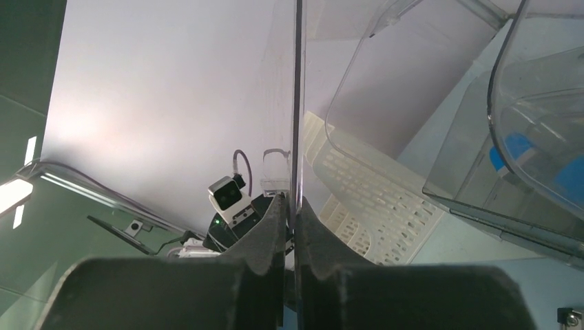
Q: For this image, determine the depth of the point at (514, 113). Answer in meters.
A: The point at (514, 113) sits about 0.387 m away.
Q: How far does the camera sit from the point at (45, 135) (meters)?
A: 0.881 m from the camera.
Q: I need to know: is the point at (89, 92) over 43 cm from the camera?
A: Yes
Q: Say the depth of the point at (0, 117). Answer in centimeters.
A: Approximately 184.9 cm.
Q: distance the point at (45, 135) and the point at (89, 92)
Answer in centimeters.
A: That's roughly 21.7 cm.
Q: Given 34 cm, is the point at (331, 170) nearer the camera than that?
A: No
